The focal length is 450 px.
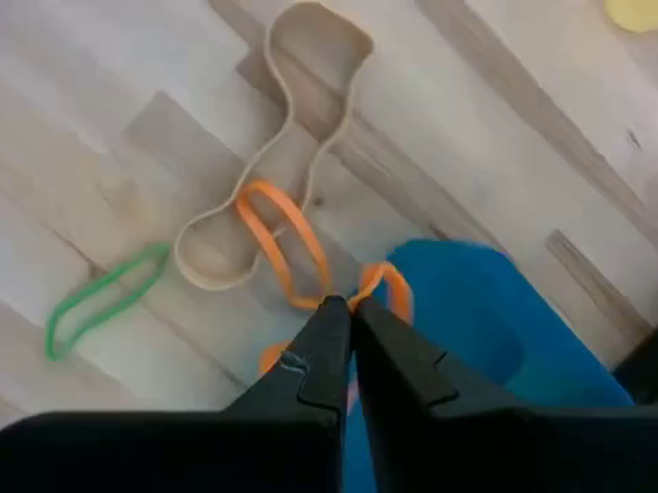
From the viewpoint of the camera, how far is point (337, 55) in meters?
0.216

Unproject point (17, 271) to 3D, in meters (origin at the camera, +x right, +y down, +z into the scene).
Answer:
(-0.157, 0.013, 0.218)

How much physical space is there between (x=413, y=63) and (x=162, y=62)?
0.399ft

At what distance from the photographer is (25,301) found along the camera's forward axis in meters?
0.221

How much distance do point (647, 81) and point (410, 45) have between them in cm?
13.3

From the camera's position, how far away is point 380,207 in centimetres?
23.6

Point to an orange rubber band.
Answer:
(285,244)

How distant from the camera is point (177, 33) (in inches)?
8.05

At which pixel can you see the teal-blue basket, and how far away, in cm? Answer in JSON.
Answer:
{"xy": [483, 336], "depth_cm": 26.0}

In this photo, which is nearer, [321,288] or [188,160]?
[188,160]

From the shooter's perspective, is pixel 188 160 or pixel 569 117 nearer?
pixel 188 160

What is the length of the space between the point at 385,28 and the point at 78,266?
0.637ft

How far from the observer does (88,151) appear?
0.210m

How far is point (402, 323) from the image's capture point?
8.8 cm

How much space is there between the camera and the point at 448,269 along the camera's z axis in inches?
9.62

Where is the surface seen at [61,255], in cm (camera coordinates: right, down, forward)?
(-13.5, 0.5, 21.9)

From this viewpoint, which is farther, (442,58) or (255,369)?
(255,369)

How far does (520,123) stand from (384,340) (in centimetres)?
19.8

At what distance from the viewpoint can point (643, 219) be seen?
10.18 inches
